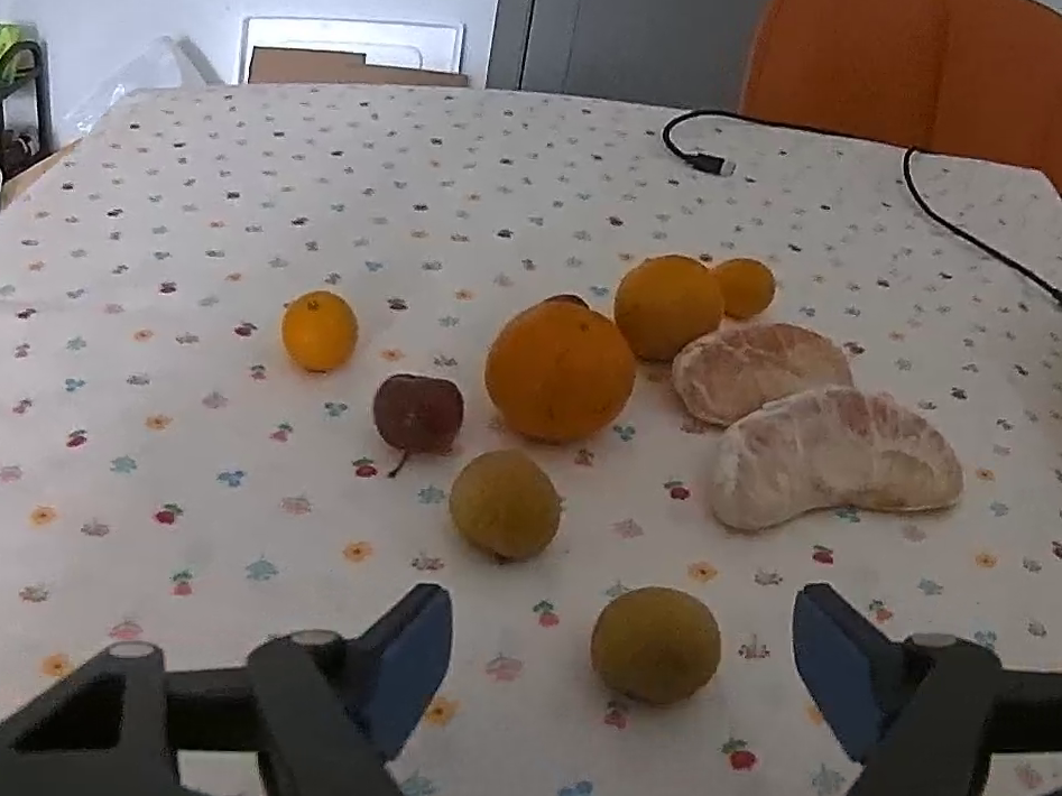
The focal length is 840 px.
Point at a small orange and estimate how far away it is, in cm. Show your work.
Pixel: (321, 329)
Edge pixels: (320, 290), (320, 371)
Size in pixels = 371 − 290 = 81 px
Actual size ≈ 2.5 cm
Distance from the camera = focal length × actual size ÷ size in pixels = 840 × 2.5 ÷ 81 = 25.9 cm
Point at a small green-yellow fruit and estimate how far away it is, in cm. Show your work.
Pixel: (657, 647)
Edge pixels: (594, 626), (718, 663)
Size in pixels = √((718 − 594)² + (663 − 626)²) = 129 px
Actual size ≈ 2.8 cm
Distance from the camera = focal length × actual size ÷ size in pixels = 840 × 2.8 ÷ 129 = 18.2 cm
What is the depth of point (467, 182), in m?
0.393
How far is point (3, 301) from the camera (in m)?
0.248
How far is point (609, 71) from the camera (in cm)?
167.4
